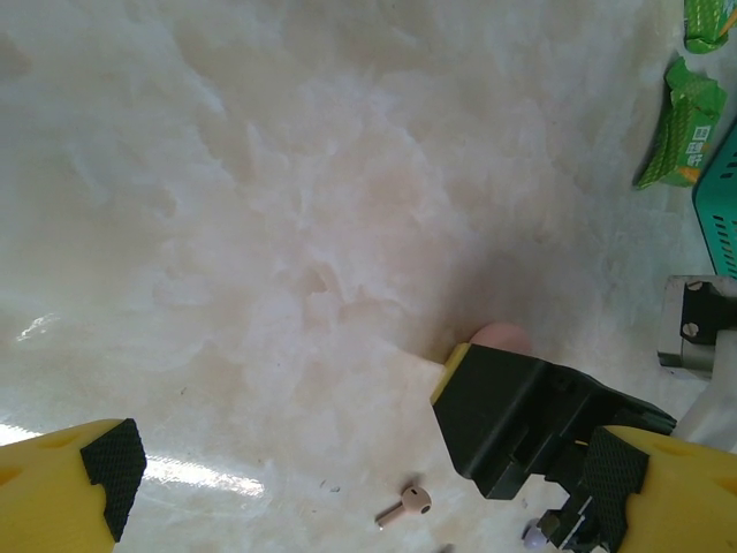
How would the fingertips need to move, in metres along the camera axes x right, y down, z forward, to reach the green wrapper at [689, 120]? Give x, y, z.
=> [0.213, -0.138, 0.197]
